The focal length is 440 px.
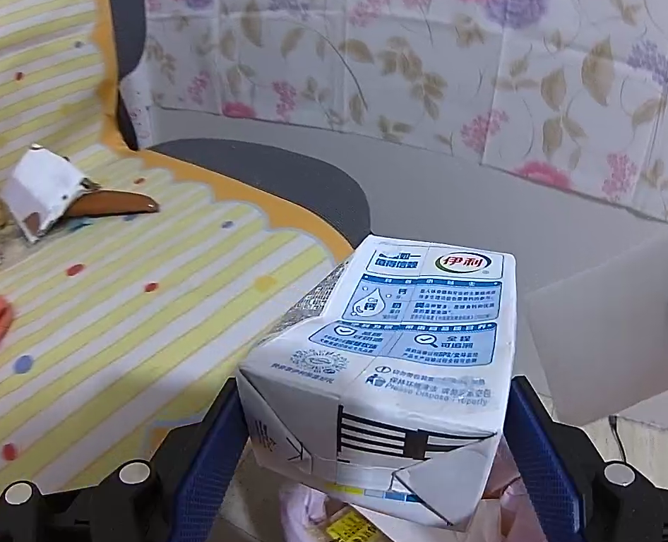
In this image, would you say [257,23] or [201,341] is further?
[257,23]

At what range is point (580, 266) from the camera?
555 mm

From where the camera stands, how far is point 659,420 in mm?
623

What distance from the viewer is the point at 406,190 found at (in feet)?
2.08

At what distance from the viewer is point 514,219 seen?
572mm

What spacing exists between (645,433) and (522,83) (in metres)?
0.67

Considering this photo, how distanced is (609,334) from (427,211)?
0.48m

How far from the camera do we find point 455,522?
0.09m

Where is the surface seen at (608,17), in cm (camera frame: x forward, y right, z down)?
(36.4, 30.7, -29.7)

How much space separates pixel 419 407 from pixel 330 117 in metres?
0.60

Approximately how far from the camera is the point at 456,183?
23.11 inches

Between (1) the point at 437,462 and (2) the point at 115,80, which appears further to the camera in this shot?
(2) the point at 115,80

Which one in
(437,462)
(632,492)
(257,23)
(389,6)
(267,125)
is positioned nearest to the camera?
(632,492)

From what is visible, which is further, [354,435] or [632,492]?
[354,435]

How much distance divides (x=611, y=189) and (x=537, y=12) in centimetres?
24.6

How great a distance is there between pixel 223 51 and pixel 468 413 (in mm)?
718

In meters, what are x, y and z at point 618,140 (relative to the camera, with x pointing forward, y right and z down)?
(0.438, 0.349, -0.164)

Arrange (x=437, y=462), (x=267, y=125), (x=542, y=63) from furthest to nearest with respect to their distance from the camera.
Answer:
1. (x=267, y=125)
2. (x=542, y=63)
3. (x=437, y=462)

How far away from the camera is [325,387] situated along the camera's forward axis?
9.3 cm

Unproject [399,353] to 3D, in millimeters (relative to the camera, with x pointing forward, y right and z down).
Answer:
(107, 16, 21)

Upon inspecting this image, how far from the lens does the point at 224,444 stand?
9.3 centimetres

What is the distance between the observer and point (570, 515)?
0.196ft

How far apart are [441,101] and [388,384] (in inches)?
20.41
